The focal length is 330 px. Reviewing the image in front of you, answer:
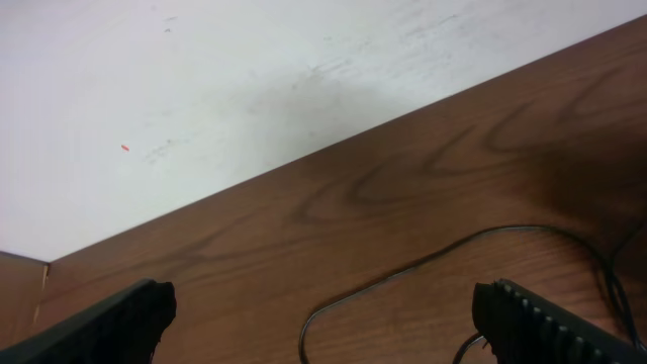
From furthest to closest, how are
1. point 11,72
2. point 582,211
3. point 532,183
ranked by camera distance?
point 532,183 → point 582,211 → point 11,72

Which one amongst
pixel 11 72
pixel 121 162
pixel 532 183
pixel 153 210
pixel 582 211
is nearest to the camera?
pixel 11 72

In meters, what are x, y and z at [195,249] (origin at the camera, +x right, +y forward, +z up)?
(-0.213, 0.534, -0.109)

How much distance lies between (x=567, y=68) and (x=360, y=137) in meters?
0.312

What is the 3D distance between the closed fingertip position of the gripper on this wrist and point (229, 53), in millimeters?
341

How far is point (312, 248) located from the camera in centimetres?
46.9

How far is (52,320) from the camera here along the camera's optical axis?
56.7 cm

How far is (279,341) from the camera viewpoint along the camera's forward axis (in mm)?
424

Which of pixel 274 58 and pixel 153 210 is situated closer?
pixel 274 58

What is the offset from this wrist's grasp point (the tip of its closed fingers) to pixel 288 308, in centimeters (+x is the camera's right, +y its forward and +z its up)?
(-4.9, 34.4, -13.6)

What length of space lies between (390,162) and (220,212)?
29.2 cm

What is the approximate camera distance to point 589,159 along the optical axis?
402mm

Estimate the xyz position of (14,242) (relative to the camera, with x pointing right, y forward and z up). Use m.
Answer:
(-0.533, 0.557, -0.102)

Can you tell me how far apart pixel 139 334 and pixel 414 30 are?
418 millimetres

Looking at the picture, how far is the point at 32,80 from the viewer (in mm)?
338

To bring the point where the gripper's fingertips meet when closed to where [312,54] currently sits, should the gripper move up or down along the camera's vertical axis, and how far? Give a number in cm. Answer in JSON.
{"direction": "up", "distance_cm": 18.7}

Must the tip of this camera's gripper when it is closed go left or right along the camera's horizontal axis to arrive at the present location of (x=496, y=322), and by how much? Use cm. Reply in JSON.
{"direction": "right", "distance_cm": 4.6}

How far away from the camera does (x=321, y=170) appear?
0.525m

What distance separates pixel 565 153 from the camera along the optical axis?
415mm

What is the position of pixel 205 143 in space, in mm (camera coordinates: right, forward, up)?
(-173, 471, 57)

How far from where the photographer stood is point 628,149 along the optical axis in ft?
1.289

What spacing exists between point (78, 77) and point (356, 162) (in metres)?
0.362

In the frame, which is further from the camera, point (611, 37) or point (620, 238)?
point (611, 37)

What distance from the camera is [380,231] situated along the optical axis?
44.7 cm

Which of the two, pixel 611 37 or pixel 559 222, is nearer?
pixel 559 222

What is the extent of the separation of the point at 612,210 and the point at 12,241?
2.888ft

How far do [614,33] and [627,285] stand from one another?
361mm
